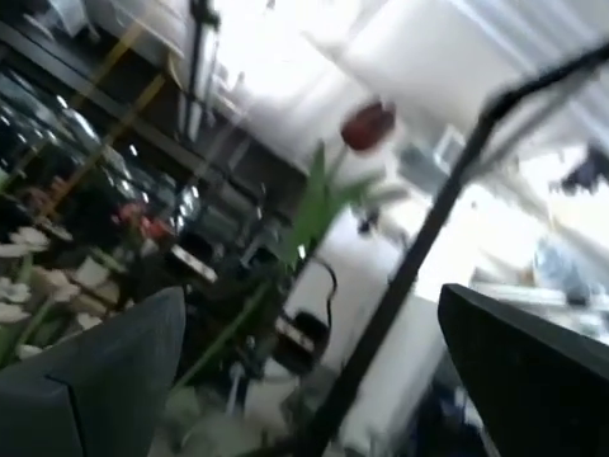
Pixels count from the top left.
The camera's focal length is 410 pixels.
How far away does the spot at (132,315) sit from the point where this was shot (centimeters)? Roughly 8.3 centimeters from the viewpoint.
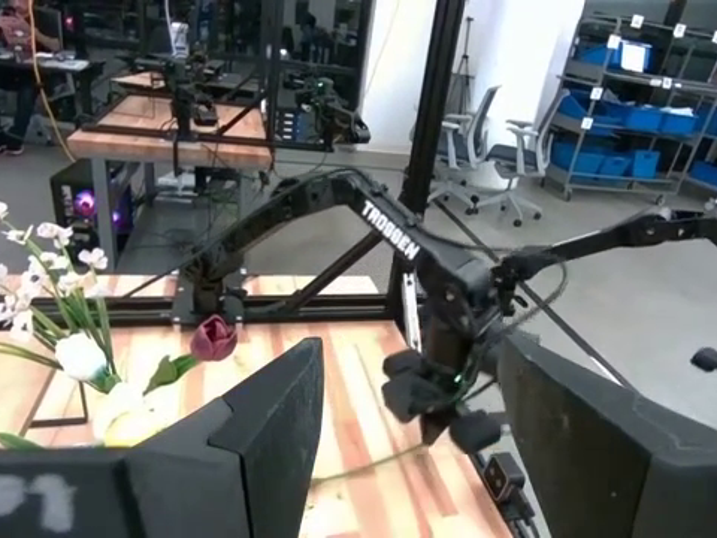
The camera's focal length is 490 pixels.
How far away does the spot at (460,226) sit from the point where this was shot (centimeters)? Roughly 397.6 centimeters from the viewpoint.
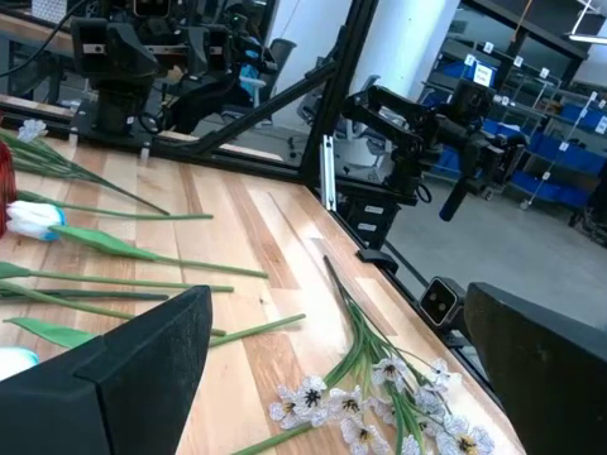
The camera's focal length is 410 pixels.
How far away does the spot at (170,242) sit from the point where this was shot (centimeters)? Roughly 46.5 centimeters from the viewpoint.
